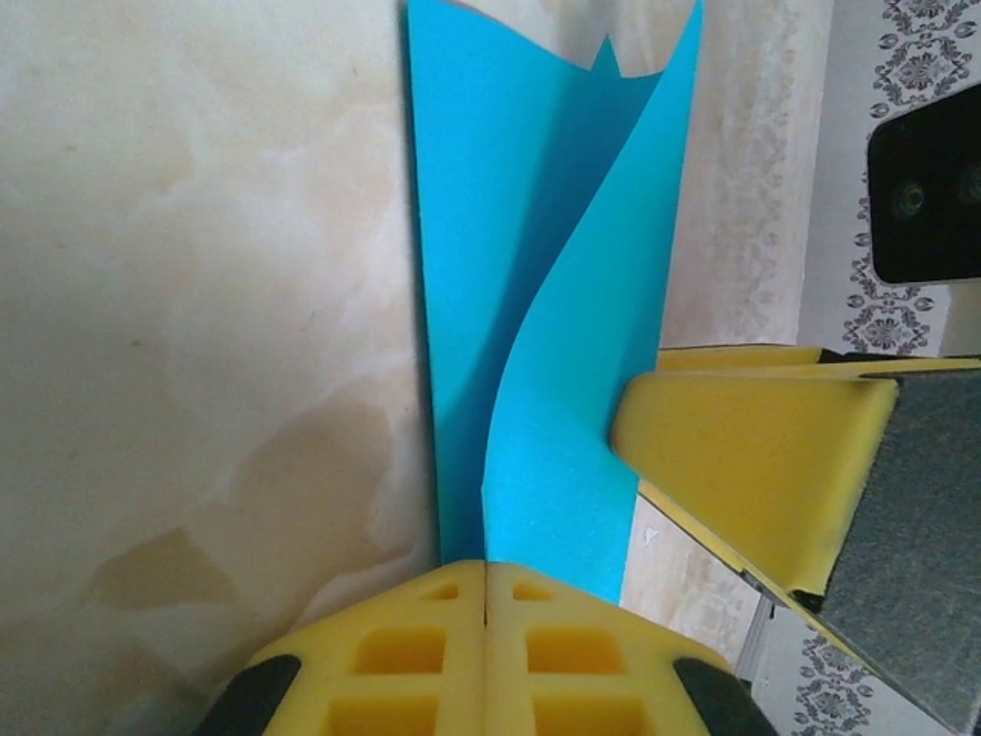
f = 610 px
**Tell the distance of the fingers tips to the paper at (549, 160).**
about 70mm

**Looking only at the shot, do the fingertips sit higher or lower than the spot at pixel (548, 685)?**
higher

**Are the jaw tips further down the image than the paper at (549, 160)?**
yes

